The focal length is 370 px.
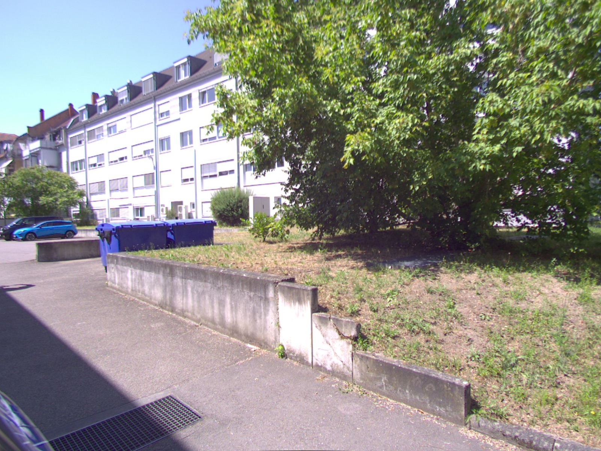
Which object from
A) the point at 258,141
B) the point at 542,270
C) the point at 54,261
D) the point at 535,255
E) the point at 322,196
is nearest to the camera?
the point at 542,270

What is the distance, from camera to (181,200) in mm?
33575

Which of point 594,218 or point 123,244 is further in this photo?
point 123,244

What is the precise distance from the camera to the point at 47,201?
4090 cm

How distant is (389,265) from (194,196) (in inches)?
1160

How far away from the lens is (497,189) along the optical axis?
6455mm

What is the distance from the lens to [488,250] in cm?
612

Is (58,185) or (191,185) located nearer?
(191,185)

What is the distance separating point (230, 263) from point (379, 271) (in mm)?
2061

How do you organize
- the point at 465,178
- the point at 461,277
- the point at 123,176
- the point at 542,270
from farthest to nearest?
the point at 123,176
the point at 465,178
the point at 542,270
the point at 461,277

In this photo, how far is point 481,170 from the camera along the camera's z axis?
4.86 metres

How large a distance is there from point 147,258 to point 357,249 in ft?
12.2

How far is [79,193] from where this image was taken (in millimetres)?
45259

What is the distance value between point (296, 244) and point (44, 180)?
45999 mm

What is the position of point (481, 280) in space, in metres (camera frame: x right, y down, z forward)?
(2.08, 0.61, 4.25)

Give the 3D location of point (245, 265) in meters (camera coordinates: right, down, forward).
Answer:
(-0.72, 0.52, 5.00)

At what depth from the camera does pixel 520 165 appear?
16.8 feet

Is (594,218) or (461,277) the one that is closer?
(461,277)

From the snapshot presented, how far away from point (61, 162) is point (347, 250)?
55664mm

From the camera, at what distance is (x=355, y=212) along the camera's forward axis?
7.13 meters

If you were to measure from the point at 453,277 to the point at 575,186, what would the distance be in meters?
2.40

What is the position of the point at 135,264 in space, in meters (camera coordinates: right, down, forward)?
(-2.94, 0.68, 6.76)

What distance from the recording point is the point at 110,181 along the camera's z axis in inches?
1670
